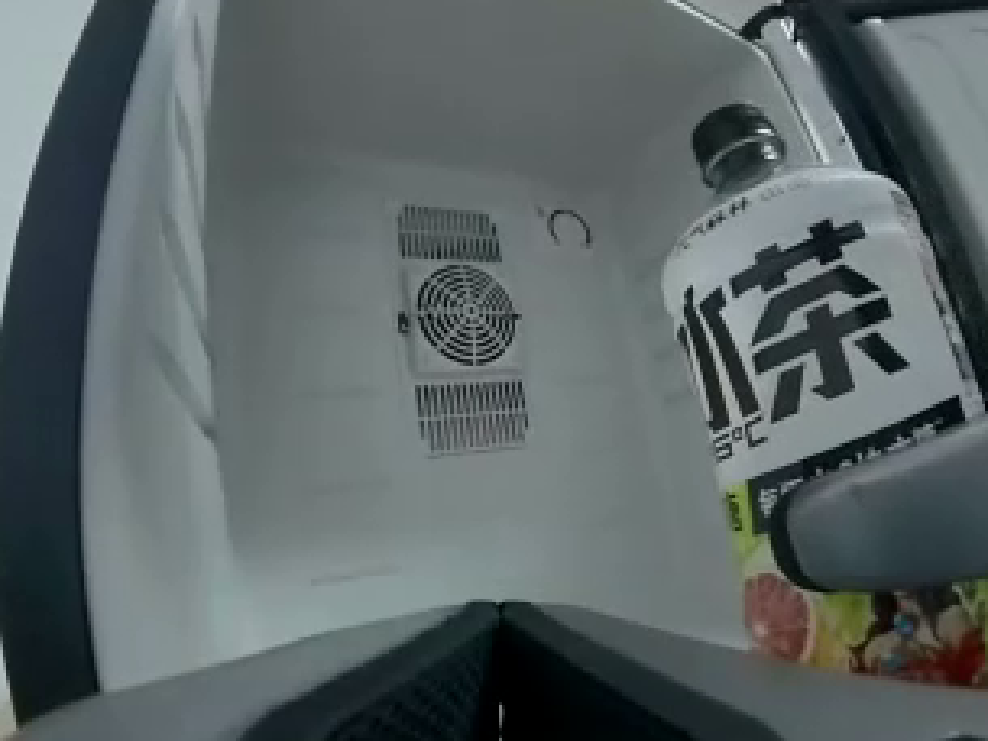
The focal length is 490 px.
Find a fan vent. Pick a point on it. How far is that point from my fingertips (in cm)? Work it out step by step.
Where the fingertips would meet: pixel (525, 589), depth ~ 11.0 cm
Fan vent: pixel (458, 321), depth ~ 36.3 cm
Forward = object depth - fingertip depth = 36.3 - 11.0 = 25.3 cm
Right of the fingertips ~ -3.3 cm
Down from the fingertips ~ -8.6 cm
Straight-line distance = sqrt(forward**2 + right**2 + down**2) = sqrt(25.3**2 + (-3.3)**2 + (-8.6)**2) = 26.9 cm
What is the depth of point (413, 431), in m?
0.331
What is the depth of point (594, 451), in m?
0.387
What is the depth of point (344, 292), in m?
0.333
